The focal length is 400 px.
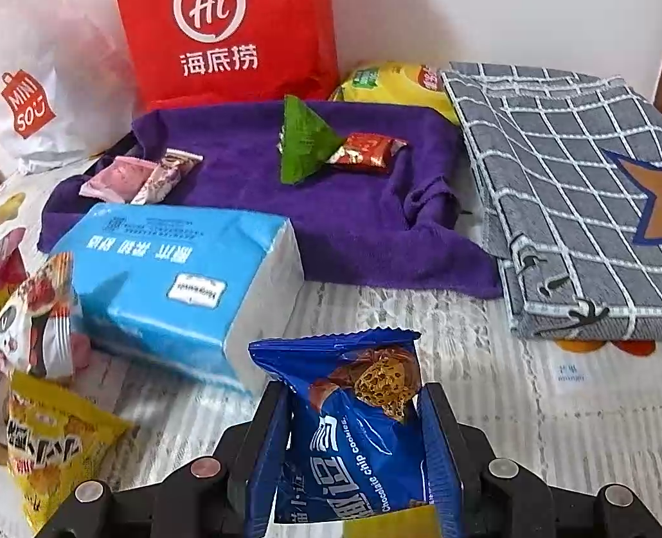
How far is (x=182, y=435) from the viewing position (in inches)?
7.10

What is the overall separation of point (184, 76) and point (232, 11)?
9.9cm

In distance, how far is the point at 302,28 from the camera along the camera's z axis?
33.1 cm

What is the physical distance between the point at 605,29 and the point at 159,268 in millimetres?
553

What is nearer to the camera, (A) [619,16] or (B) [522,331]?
(B) [522,331]

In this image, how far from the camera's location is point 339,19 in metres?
0.415

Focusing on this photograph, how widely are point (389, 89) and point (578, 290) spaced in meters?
0.293

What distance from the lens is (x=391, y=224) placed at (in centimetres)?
27.0

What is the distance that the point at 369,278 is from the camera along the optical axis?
0.785ft

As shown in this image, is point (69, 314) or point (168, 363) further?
point (168, 363)

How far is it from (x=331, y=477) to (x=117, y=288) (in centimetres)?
14.2

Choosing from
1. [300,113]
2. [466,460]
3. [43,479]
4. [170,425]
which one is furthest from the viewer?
[300,113]

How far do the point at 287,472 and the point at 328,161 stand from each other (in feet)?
0.892

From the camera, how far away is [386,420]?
10.4cm

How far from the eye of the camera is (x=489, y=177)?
0.791ft

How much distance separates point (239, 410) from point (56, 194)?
0.909ft

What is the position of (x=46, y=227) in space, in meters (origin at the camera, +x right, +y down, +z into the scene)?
(-0.254, -0.040, 0.285)

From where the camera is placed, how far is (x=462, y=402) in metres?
0.182

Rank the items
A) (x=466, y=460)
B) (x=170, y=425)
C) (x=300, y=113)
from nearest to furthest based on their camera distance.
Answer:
(x=466, y=460)
(x=170, y=425)
(x=300, y=113)

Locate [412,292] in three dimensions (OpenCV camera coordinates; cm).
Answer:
(5.0, 1.4, 23.8)

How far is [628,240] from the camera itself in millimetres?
228

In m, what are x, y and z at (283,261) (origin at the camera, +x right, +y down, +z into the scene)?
(-0.025, -0.004, 0.207)
